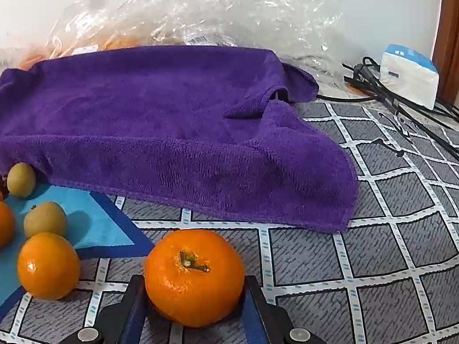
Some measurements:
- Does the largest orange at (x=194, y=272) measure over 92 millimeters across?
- No
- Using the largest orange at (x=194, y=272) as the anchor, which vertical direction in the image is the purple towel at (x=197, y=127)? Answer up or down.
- Up
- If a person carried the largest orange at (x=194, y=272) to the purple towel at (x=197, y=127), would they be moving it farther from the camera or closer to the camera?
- Farther
